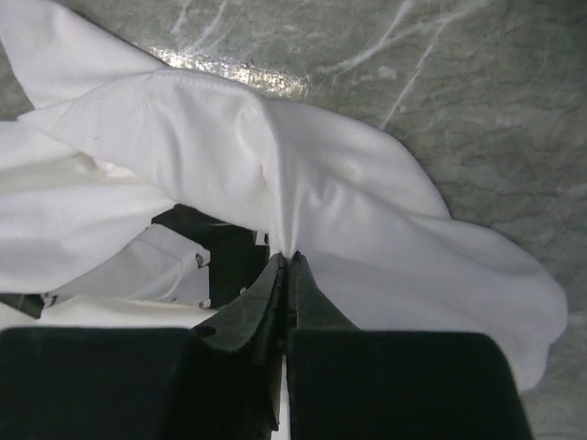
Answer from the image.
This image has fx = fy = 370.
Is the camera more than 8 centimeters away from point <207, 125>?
Yes
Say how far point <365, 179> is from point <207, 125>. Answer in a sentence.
The real-world distance between point <365, 179> and point <207, 125> is approximately 7.9 centimeters.
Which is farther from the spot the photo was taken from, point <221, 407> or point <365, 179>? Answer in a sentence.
Between point <221, 407> and point <365, 179>, the greater distance from the camera belongs to point <365, 179>.
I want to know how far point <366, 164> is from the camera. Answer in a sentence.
From where the picture was taken, point <366, 164> is about 17.7 centimeters away.
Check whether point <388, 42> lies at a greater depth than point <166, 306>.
No
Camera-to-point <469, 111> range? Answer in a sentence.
Point <469, 111> appears at a camera distance of 17.0 centimeters.
